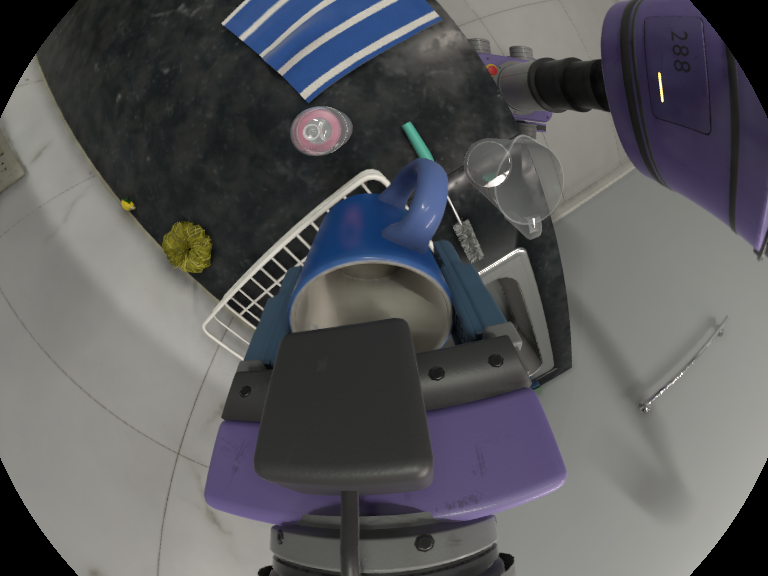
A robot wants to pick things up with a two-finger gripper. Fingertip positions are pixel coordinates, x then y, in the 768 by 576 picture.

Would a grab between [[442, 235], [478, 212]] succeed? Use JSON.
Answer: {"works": true}

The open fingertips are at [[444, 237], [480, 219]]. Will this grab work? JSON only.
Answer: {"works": true}

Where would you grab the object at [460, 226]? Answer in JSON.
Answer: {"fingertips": [[452, 239], [477, 226]]}

